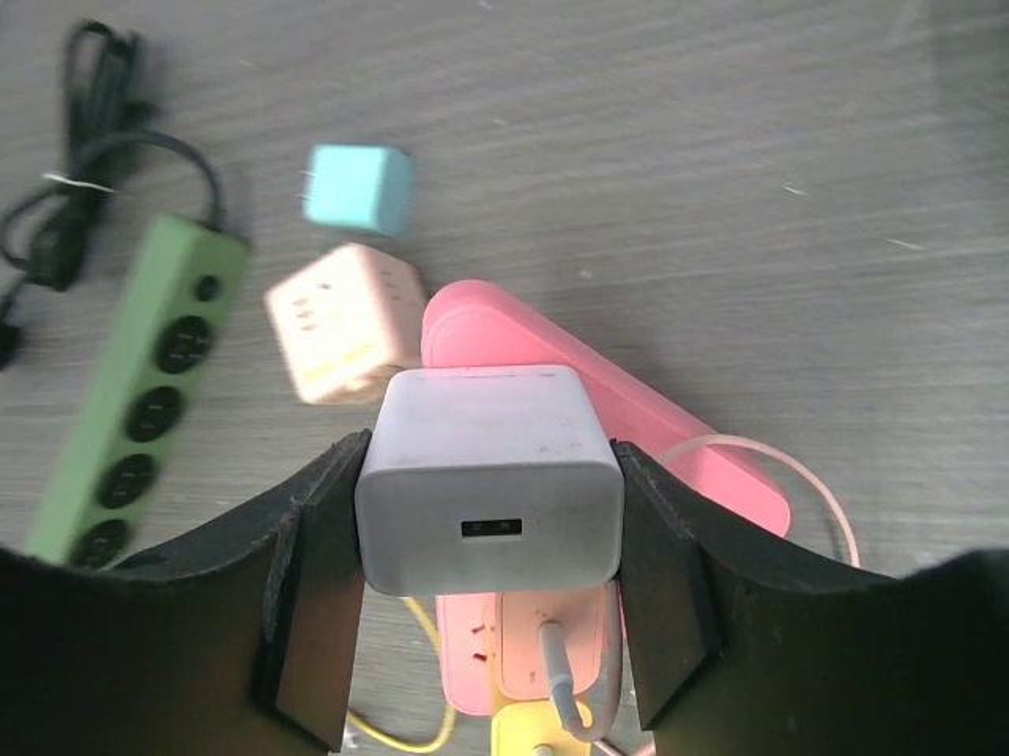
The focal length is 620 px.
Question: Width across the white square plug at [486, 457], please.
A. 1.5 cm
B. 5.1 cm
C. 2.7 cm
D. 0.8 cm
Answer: B

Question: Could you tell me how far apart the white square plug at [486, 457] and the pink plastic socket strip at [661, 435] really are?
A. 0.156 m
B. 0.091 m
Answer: B

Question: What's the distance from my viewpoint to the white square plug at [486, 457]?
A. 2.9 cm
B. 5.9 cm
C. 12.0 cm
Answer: C

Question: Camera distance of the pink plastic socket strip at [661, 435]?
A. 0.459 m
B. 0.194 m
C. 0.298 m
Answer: B

